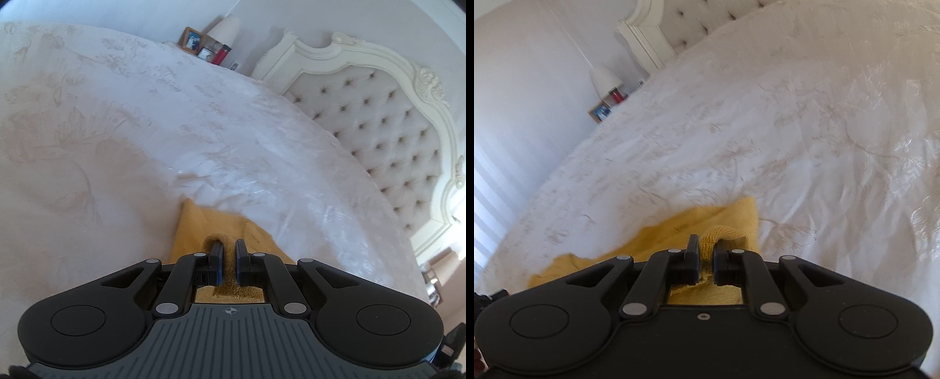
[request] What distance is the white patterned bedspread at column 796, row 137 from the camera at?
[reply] ~0.249 m.
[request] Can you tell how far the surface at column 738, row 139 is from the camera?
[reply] ~0.308 m.
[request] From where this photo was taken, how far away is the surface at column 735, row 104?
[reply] ~0.392 m.
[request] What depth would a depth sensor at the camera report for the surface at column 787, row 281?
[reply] ~0.078 m.
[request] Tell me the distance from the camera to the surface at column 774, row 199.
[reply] ~0.208 m.
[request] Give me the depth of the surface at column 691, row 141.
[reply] ~0.372 m.
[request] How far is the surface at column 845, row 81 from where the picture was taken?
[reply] ~0.267 m.
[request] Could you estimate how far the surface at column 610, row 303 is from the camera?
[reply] ~0.064 m.
